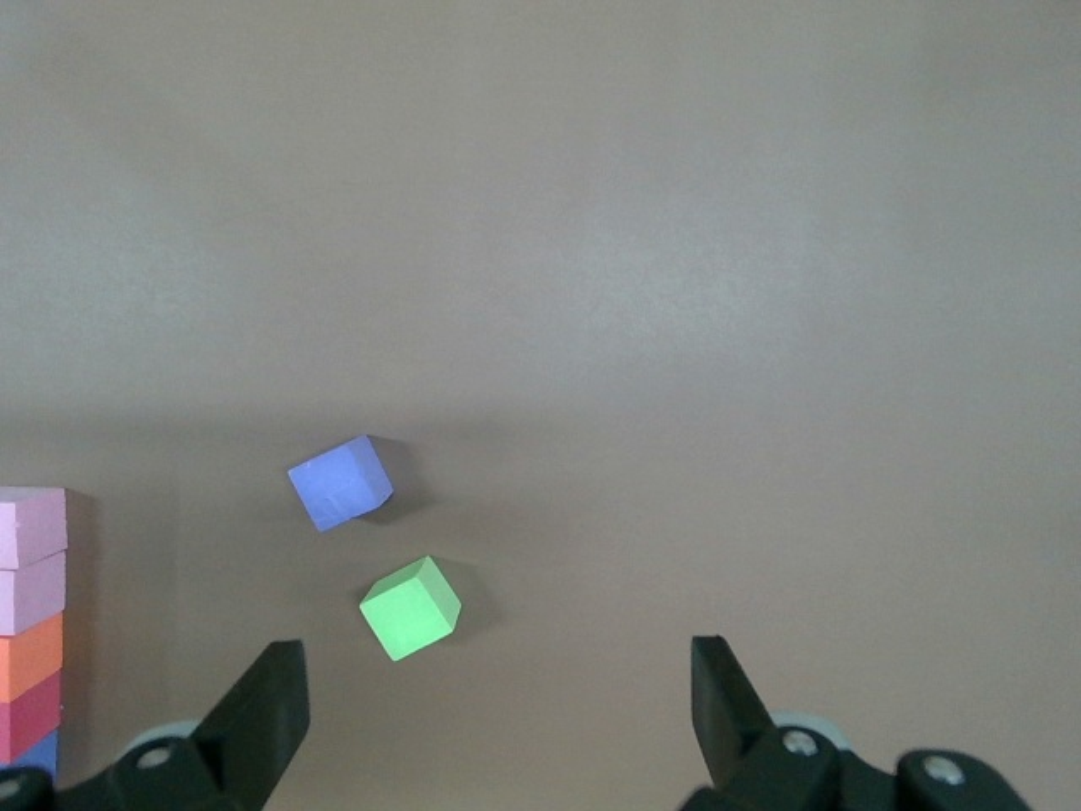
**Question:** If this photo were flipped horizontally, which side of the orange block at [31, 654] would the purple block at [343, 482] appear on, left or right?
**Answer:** Left.

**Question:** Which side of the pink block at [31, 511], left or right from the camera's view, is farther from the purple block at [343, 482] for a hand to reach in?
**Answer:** Left.

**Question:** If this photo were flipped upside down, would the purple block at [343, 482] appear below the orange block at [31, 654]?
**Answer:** Yes.

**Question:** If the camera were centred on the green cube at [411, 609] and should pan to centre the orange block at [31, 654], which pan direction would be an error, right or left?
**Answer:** Right.

